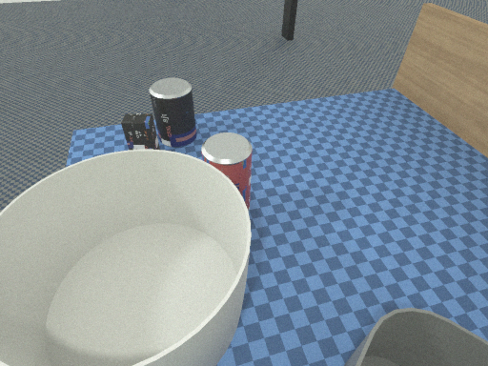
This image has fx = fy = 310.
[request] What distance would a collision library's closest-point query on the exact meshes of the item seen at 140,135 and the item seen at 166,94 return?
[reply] 2 cm.
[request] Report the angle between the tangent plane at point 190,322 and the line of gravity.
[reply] 90 degrees.
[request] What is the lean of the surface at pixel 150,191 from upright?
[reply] 3 degrees.
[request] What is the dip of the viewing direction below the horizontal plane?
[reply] 44 degrees.
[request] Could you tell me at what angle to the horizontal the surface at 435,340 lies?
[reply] 90 degrees.
